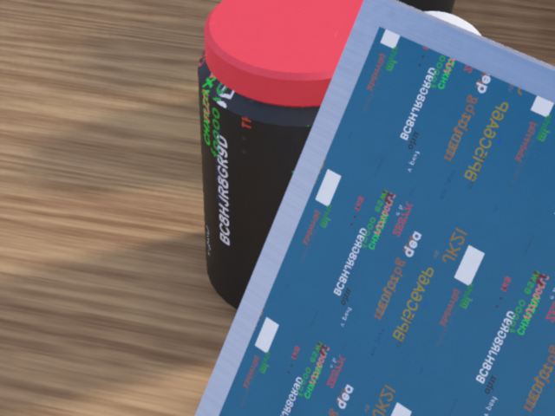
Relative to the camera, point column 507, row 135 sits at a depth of 30 cm.
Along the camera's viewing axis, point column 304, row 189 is 34 cm out.
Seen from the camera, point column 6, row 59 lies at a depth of 64 cm.
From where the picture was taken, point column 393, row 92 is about 33 cm away.
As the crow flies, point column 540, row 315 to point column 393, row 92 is 8 cm.
